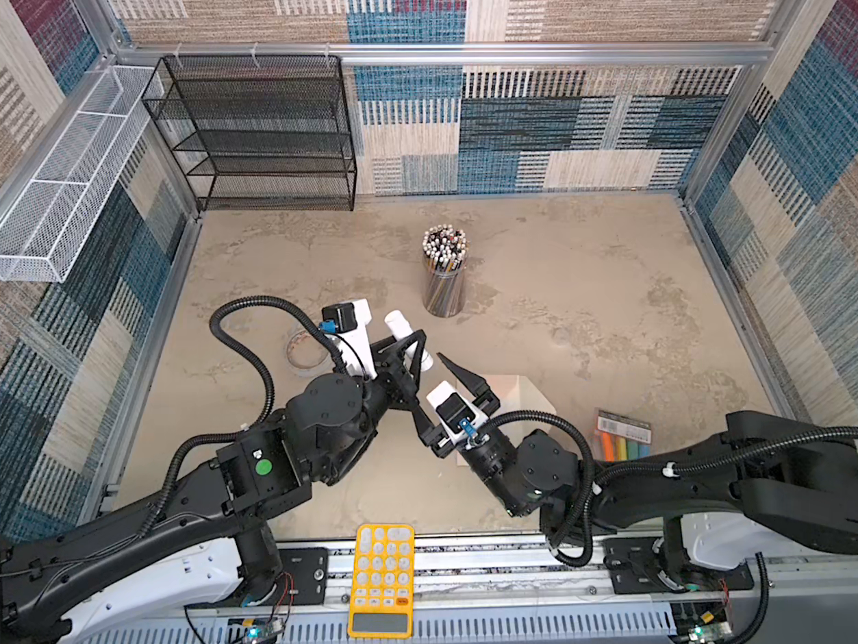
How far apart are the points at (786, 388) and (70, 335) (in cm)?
125.6
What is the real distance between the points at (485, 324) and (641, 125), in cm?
55.2
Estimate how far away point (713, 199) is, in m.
1.180
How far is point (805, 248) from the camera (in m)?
0.899
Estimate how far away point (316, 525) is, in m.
0.800
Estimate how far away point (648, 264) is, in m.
1.103
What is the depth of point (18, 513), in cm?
73.0
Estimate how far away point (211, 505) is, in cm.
48.3
